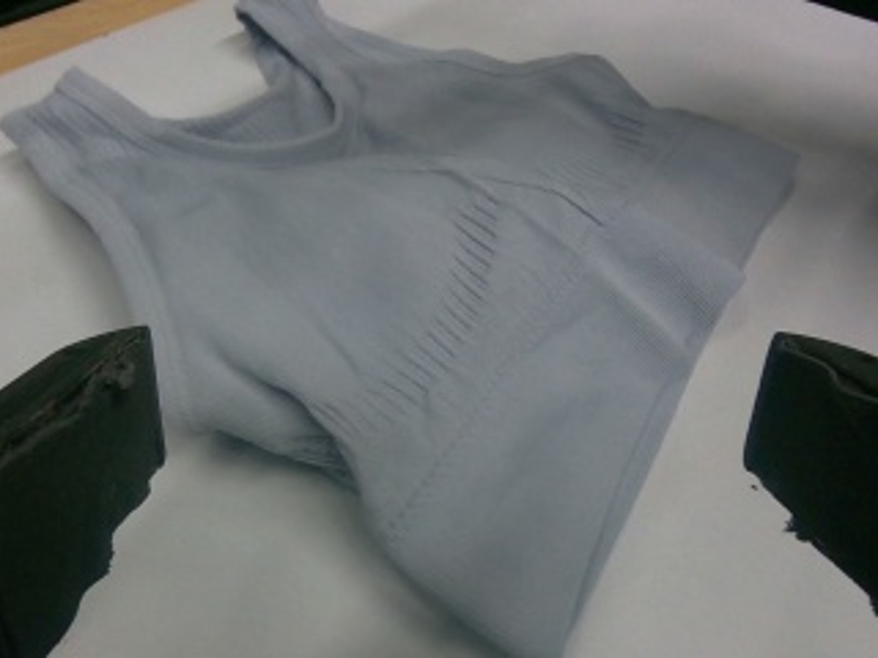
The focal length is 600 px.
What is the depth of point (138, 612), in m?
0.173
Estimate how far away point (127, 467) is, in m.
0.075
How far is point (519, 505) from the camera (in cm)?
18.6
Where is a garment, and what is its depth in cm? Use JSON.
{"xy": [429, 248], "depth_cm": 21.8}
